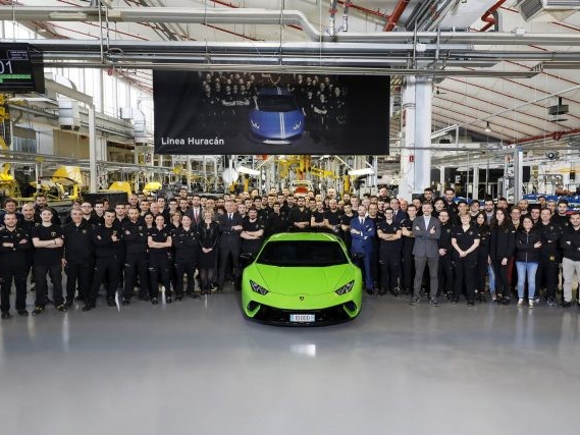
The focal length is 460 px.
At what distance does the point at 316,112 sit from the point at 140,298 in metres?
4.27

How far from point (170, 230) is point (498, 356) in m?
4.66

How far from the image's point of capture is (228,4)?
10.2 meters

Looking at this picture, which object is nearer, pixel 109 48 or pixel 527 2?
pixel 527 2

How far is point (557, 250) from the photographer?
628 centimetres

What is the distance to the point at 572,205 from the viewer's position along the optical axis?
1312 cm

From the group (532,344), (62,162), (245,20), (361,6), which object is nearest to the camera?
(532,344)

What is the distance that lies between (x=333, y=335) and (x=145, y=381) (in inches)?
80.9

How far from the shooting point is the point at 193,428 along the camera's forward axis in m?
3.39

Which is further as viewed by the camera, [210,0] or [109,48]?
[210,0]

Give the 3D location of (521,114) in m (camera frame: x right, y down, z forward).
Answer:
(10.55, -4.70, 20.28)

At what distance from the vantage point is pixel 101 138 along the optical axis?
76.8ft

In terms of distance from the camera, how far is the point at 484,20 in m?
8.19

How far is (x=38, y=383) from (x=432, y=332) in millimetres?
4007

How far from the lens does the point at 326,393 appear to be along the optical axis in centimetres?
384

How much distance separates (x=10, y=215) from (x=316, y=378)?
14.4 ft

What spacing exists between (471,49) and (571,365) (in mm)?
4965

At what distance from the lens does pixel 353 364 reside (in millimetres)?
4425

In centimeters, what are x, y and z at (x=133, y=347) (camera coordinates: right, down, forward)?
(-164, 137, 502)

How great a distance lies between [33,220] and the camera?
7035 mm

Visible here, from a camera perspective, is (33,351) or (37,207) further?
(37,207)

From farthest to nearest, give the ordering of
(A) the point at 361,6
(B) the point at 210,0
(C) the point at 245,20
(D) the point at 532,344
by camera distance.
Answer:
1. (B) the point at 210,0
2. (A) the point at 361,6
3. (C) the point at 245,20
4. (D) the point at 532,344

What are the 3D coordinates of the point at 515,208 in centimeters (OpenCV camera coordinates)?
(331, -13, 654)
